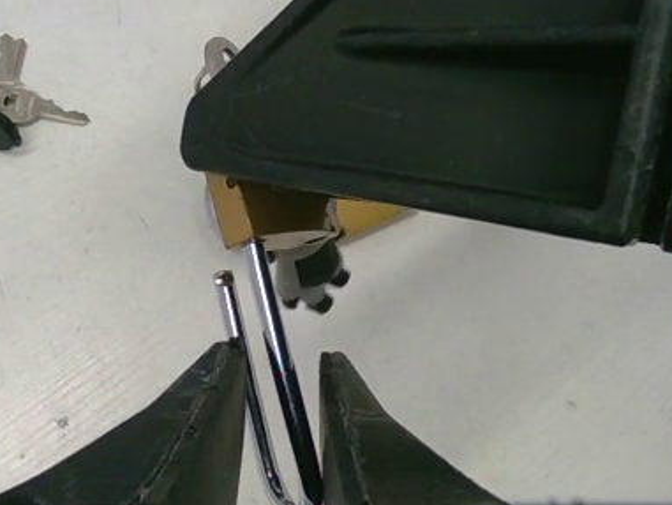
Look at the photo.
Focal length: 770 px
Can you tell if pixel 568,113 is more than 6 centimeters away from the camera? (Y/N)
Y
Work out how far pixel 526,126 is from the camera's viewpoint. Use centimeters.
10.4 centimeters
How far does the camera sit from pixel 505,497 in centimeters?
34.8 centimeters
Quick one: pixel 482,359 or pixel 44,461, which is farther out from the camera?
pixel 482,359
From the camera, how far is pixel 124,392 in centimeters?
32.3 centimeters
